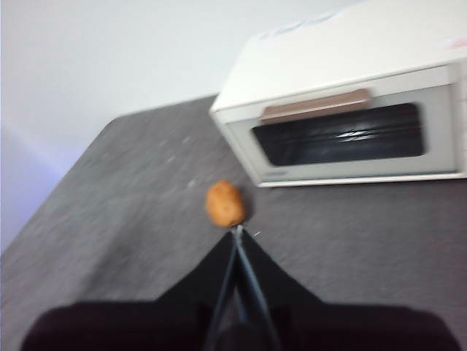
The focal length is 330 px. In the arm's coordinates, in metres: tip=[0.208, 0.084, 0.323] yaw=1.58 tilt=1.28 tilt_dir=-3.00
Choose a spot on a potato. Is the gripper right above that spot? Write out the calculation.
Potato: pixel (224, 205)
Going straight down, the gripper lands: below the image
Gap right in the image ~ -0.129 m
Gap up in the image ~ 0.303 m
Image right, in the arm's axes = (cos(yaw), sin(yaw)) = (cos(1.58), sin(1.58)) = (-0.009, 1.000)
Image up, in the arm's axes = (-sin(yaw), cos(yaw)) = (-1.000, -0.009)
Move = gap right * image right + gap up * image up = -0.129 * (-0.009, 1.000) + 0.303 * (-1.000, -0.009) = (-0.302, -0.132) m
Goal = tip + move = (0.208, 0.084) + (-0.302, -0.132) = (-0.094, -0.048) m
Distance to move = sqrt((-0.302)**2 + (-0.132)**2) = 0.330 m
Lined up (within 0.02 m)? 0.330 >= 0.02, so no
